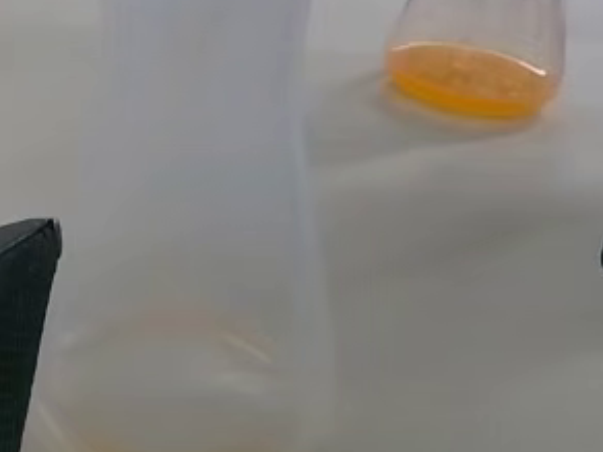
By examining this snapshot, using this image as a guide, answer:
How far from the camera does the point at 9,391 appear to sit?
0.082 meters

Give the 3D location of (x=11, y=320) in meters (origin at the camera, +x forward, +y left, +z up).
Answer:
(0.083, 0.030, -0.010)

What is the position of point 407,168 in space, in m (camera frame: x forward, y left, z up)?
(0.354, -0.046, 0.025)

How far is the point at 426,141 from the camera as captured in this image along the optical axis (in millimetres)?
380

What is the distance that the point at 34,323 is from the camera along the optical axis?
0.092 m

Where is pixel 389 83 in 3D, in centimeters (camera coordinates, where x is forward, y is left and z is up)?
(44.1, -4.7, 7.7)

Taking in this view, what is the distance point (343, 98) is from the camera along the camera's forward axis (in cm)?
41.2

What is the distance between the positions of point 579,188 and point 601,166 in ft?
0.103

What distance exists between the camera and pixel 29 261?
0.090 meters

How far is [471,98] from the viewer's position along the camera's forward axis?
0.415 metres

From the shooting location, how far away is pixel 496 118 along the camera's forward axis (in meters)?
0.418

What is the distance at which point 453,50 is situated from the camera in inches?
16.27

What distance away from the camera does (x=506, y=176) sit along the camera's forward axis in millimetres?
363
